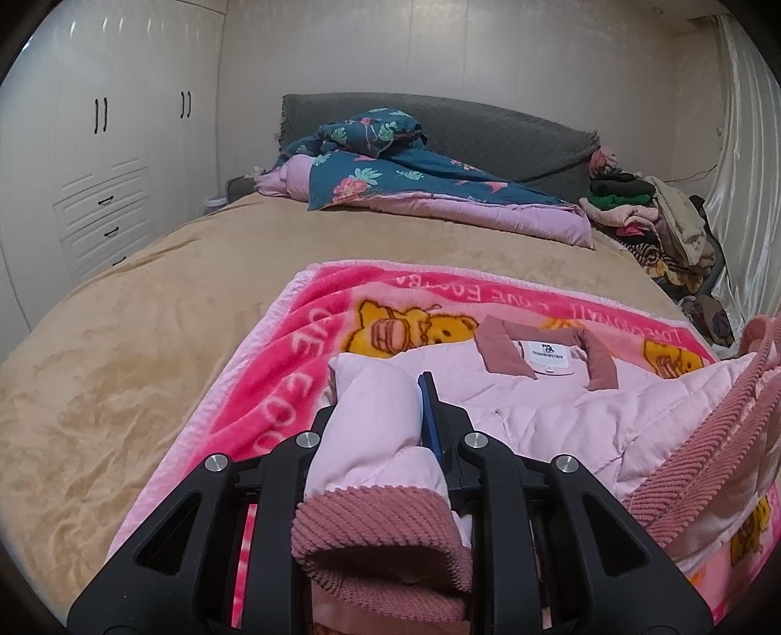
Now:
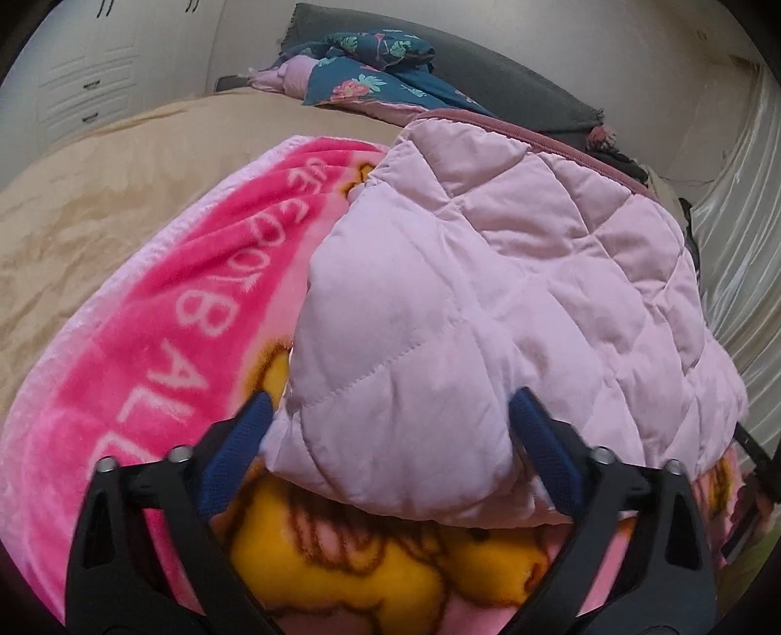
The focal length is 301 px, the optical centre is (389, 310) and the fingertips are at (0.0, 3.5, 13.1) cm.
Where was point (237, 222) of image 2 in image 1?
[253, 409]
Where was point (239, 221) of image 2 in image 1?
[255, 406]
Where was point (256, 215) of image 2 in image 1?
[268, 398]
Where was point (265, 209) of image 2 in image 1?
[277, 387]
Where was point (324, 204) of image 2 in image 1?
[327, 372]
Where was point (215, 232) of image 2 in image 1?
[237, 422]
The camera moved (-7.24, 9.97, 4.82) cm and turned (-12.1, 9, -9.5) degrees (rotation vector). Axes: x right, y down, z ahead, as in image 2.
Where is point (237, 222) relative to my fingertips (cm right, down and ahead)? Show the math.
In image 1: (253, 409)
Lens distortion: too large to triangulate
Estimated depth ≈ 24.5 cm
Right of the camera ≈ -14.1 cm
Down from the camera ≈ -8.1 cm
From the fingertips = (right, down, depth) - fingertips = (-14.1, -8.1, 24.5) - (0.0, 3.5, 13.1) = (-14.1, -11.6, 11.4) cm
Would closing now pinch that exact spot? no
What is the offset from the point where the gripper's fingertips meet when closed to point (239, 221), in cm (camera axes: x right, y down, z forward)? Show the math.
In image 1: (255, 406)
Lens distortion: too large to triangulate
Estimated depth ≈ 24.7 cm
Right of the camera ≈ -14.0 cm
Down from the camera ≈ -8.3 cm
From the fingertips = (right, down, depth) - fingertips = (-14.0, -8.3, 24.7) - (0.0, 3.5, 13.1) = (-14.0, -11.8, 11.6) cm
Would closing now pinch that exact spot? no
